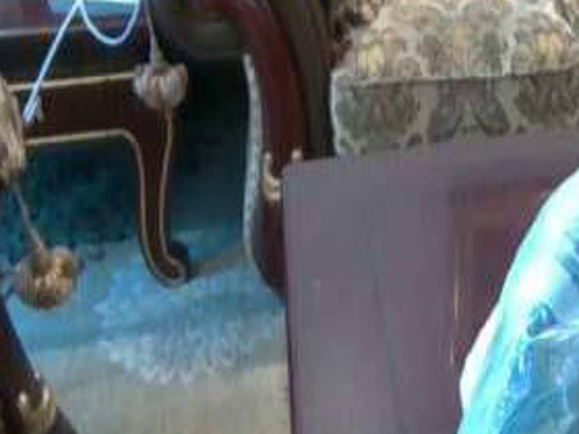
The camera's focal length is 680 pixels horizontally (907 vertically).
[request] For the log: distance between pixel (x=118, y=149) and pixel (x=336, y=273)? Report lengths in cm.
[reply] 93.8cm
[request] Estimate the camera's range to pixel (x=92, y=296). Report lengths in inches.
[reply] 67.0in
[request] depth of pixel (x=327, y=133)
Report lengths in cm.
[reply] 141.6cm
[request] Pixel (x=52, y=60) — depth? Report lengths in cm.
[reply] 144.1cm
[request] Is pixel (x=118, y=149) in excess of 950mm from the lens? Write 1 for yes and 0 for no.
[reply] 1
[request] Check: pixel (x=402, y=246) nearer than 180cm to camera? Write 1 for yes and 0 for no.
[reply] 1
